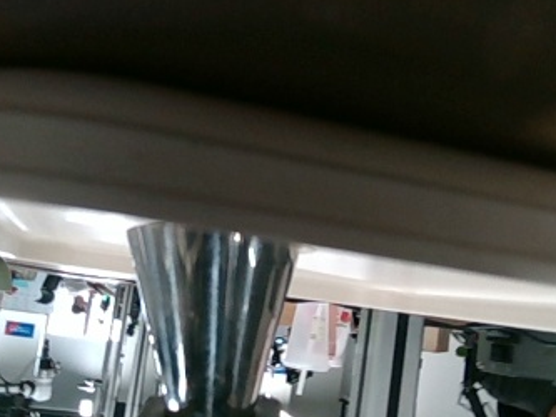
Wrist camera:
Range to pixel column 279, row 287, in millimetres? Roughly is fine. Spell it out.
one hundred twenty-seven millimetres
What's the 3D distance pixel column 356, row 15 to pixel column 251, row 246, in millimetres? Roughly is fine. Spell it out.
sixty millimetres
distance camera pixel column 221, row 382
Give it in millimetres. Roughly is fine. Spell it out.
one hundred twenty-five millimetres
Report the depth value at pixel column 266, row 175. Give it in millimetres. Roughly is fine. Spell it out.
sixty-six millimetres
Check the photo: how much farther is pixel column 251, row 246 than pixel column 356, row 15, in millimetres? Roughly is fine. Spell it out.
fifty-three millimetres
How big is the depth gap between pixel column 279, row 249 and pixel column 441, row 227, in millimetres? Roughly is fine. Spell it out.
fifty millimetres
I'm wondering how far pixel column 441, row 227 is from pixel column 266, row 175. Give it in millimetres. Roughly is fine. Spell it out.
twenty millimetres
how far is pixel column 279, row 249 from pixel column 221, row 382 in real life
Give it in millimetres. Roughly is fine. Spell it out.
twenty-nine millimetres
